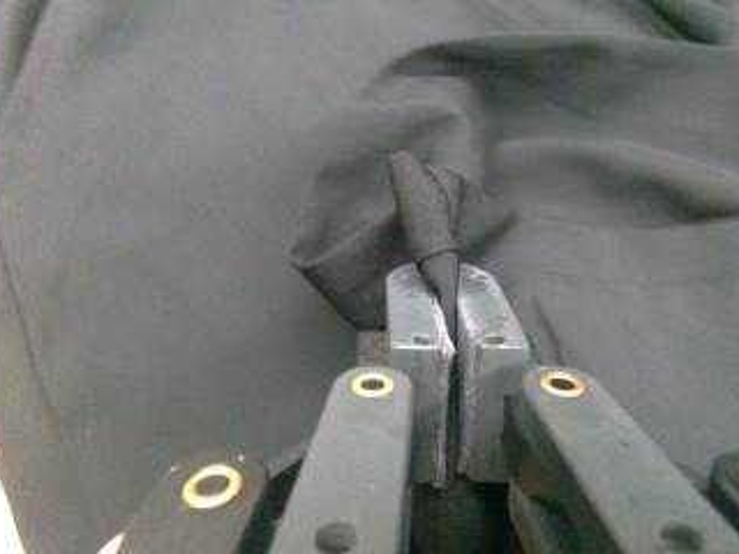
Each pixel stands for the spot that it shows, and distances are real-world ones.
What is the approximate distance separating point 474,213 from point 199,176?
8.9 centimetres

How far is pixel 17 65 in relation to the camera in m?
0.187

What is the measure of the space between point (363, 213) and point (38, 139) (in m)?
0.113

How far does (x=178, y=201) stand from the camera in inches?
6.32

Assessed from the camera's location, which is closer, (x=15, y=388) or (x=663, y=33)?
(x=15, y=388)

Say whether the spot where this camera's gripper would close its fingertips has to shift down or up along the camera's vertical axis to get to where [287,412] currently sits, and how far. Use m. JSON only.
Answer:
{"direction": "down", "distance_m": 0.025}

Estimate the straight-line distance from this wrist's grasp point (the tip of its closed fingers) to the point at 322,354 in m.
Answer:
0.033

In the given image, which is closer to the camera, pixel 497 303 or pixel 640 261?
pixel 497 303

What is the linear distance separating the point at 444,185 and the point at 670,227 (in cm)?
8.8

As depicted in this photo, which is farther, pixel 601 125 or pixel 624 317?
pixel 601 125

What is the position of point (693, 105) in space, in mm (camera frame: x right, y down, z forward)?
(120, -63, 180)

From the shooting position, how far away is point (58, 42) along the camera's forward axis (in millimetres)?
190

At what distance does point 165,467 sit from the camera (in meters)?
0.109

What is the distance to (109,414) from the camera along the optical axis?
134 mm

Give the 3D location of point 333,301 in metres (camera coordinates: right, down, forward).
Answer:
(-0.009, 0.006, 0.125)

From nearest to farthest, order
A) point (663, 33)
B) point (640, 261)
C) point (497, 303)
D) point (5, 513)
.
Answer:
point (497, 303), point (5, 513), point (640, 261), point (663, 33)

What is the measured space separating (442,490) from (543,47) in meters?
0.164

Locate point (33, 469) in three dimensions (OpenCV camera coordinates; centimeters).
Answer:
(-8.5, 4.9, 12.8)

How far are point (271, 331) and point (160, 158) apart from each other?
7.6 cm

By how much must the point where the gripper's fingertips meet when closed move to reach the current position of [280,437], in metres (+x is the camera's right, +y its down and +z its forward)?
(-0.033, 0.029, 0.002)

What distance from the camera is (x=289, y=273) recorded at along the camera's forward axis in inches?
5.80

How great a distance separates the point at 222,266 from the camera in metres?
0.152

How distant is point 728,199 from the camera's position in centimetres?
16.2

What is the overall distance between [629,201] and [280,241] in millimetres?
116

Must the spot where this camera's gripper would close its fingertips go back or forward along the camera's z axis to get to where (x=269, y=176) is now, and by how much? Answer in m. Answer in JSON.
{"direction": "forward", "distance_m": 0.052}

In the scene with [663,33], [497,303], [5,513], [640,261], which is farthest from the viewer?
[663,33]

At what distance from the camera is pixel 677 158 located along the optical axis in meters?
0.170
